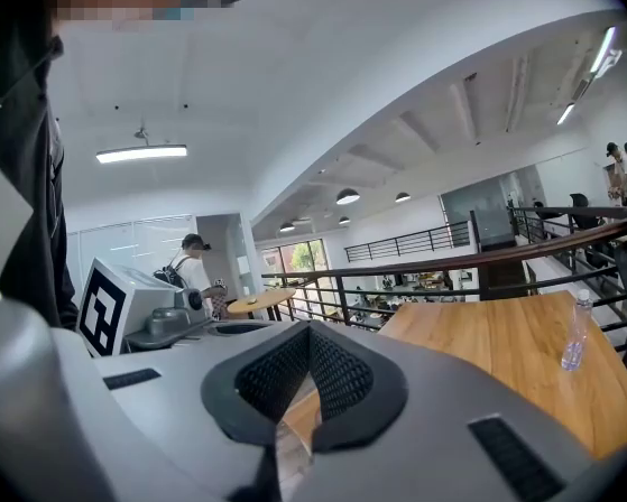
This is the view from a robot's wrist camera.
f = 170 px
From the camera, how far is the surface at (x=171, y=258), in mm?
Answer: 2376 mm
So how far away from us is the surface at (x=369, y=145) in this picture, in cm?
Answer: 399.3 cm
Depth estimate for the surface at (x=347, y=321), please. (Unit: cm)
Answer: 172.3 cm
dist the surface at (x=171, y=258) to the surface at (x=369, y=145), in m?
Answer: 5.199 m
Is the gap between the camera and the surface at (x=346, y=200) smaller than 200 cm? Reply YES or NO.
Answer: NO
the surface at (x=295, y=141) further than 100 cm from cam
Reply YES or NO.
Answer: YES
